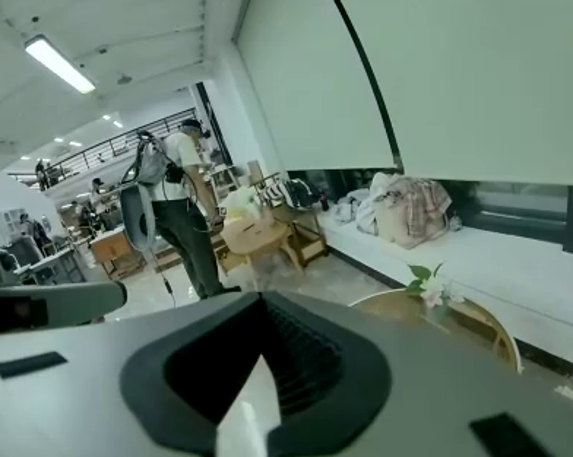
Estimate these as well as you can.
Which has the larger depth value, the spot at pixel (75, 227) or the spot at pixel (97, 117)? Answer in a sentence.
In this photo, of the spot at pixel (75, 227) and the spot at pixel (97, 117), the more distant one is the spot at pixel (75, 227).
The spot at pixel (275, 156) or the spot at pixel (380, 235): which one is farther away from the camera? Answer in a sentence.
Of the two, the spot at pixel (275, 156) and the spot at pixel (380, 235), the farther is the spot at pixel (275, 156).
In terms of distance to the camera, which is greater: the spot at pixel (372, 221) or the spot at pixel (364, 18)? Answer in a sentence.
Of the pair the spot at pixel (372, 221) and the spot at pixel (364, 18), the one farther out is the spot at pixel (372, 221).
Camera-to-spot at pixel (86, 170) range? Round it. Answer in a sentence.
Seen from the camera, the spot at pixel (86, 170) lies at a depth of 3.1 m.
